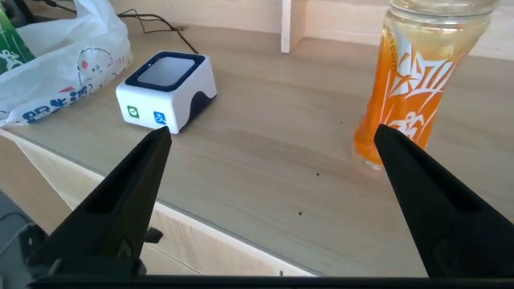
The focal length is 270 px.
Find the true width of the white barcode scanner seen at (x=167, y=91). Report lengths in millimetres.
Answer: 138
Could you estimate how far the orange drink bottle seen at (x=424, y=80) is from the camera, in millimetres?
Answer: 202
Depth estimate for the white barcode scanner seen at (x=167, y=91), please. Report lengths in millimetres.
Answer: 316
